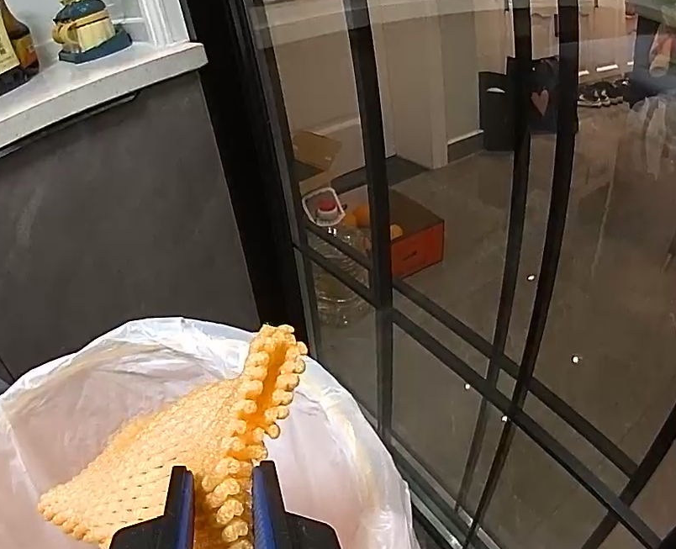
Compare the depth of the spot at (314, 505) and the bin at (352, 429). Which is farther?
I'd go with the spot at (314, 505).
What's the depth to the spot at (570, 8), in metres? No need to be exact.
Estimated at 0.34 m.
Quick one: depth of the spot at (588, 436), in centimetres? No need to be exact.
It's about 52 cm away.
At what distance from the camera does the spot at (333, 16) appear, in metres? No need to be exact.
The depth is 0.58 m.
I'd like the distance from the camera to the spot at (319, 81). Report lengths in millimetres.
About 670 mm.
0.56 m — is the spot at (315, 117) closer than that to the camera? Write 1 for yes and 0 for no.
0
